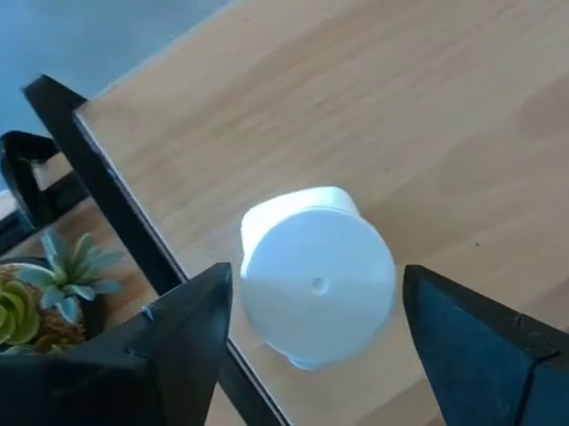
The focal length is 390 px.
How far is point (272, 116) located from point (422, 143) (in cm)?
7.0

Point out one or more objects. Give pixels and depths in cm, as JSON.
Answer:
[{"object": "small white-capped cylindrical medicine bottle", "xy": [317, 275], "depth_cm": 9.5}]

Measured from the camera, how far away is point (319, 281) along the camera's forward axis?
0.095 meters

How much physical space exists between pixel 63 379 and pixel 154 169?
15.3cm

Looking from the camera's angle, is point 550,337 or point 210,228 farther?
point 210,228

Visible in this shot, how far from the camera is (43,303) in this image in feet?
0.789

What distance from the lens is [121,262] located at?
10.74 inches

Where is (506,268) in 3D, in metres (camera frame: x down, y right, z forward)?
(0.026, 0.103, 0.175)

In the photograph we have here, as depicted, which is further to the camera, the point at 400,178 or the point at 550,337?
the point at 400,178

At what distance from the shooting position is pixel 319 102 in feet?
0.580

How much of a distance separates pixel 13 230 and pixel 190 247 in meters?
0.198

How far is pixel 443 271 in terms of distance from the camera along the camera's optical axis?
0.577 ft

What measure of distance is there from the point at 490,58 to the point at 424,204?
74 mm

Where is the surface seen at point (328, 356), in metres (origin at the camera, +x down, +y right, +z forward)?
(0.036, 0.011, 0.097)

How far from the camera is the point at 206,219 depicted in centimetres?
18.0

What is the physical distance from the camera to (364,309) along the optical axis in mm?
96

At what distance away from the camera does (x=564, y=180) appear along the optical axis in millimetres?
174
